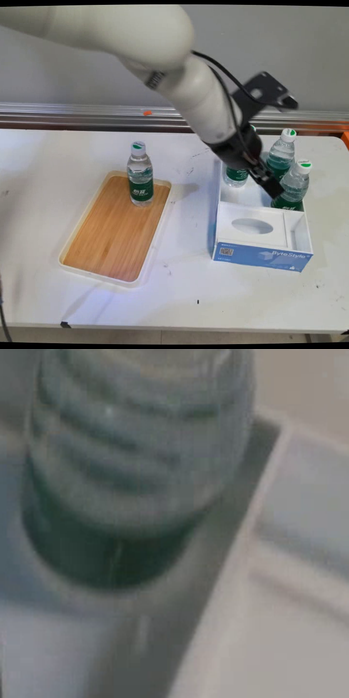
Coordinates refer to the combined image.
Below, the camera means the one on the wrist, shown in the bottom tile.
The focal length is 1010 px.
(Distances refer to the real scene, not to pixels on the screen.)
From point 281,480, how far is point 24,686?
0.381 ft

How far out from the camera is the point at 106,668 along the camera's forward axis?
1.201 ft

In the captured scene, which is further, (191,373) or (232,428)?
(232,428)

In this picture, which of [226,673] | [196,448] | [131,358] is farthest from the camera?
[226,673]

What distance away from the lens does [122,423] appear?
24.8 centimetres

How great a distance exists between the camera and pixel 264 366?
0.421 metres

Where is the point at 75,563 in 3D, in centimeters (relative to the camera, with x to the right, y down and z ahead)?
(-3.3, 1.3, 33.5)

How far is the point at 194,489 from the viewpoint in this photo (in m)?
0.275

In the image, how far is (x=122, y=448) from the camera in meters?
0.256

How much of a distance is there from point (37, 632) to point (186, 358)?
0.173m

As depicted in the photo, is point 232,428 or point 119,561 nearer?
point 232,428

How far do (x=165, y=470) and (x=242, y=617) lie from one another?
0.130 metres

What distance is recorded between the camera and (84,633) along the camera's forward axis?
369 mm

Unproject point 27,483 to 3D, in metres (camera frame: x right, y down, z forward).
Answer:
(-0.045, -0.012, 0.310)

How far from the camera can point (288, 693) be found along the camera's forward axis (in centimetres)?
37.5

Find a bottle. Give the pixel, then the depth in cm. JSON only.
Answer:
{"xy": [144, 399], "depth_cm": 23.8}

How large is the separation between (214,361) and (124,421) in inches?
1.17

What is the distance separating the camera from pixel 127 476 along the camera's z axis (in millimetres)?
267
